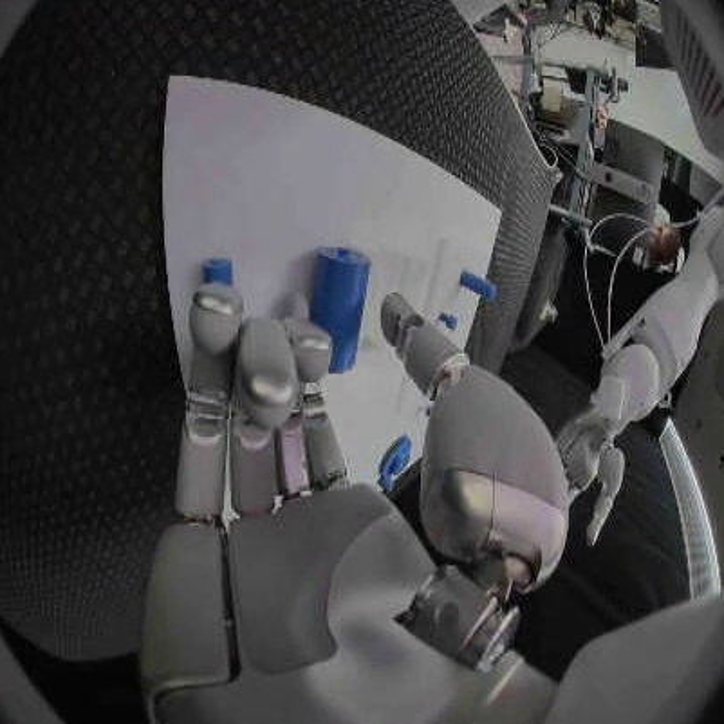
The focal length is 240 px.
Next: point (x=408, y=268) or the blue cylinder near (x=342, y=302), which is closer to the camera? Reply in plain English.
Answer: I'd say the blue cylinder near (x=342, y=302).
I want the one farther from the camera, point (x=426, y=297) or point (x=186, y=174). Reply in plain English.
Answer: The farther one is point (x=426, y=297).
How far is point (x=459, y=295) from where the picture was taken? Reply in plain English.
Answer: 28.7 cm from the camera.
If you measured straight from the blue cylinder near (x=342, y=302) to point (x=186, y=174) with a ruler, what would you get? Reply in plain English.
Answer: Looks like 9.7 cm.
